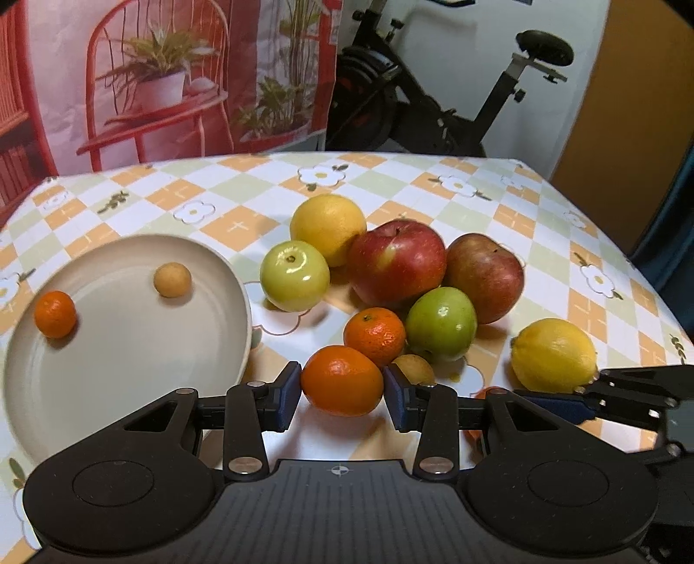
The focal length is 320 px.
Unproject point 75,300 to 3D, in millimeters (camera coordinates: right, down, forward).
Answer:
(-211, 5, 195)

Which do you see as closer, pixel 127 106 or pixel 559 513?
pixel 559 513

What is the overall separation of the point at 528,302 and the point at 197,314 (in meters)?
0.273

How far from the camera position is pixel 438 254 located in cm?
20.7

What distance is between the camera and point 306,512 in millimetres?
47

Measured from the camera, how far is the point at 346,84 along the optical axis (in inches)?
44.61

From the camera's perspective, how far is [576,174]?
625mm

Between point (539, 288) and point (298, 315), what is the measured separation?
228 millimetres

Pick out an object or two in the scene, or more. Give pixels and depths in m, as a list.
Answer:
- plate (130, 347): 0.184 m
- table (542, 243): 0.329 m
- tan ball fruit (172, 280): 0.203 m
- orange (342, 380): 0.141 m

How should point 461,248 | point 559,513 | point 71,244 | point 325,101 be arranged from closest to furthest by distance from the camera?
point 559,513, point 461,248, point 71,244, point 325,101

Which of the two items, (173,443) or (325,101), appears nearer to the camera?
(173,443)

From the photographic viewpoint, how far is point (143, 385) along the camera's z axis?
0.169 m

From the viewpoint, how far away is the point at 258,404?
0.338 ft

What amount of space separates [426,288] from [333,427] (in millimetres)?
104

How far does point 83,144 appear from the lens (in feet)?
1.645

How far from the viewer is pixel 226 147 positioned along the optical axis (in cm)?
88.5

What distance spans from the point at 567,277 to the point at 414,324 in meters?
0.232

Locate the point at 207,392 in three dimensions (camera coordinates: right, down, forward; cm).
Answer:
(-7.5, 5.6, 16.7)
